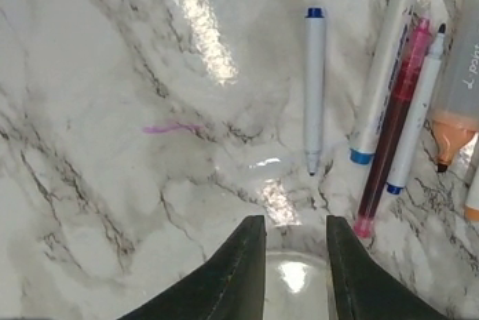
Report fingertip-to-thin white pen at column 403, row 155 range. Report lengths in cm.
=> The thin white pen at column 403, row 155 is 13.5 cm away.
